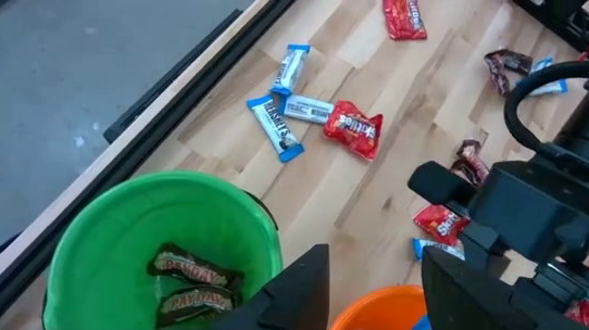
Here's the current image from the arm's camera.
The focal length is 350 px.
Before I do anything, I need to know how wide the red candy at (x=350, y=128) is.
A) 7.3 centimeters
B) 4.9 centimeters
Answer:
B
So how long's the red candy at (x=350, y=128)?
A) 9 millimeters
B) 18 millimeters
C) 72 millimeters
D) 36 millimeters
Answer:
C
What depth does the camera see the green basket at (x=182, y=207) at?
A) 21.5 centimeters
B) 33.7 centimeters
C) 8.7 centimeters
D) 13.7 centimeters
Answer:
B
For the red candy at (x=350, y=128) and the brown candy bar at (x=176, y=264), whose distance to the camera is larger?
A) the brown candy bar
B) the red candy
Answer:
B
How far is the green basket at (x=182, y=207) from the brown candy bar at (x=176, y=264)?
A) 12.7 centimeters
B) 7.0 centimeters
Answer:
B
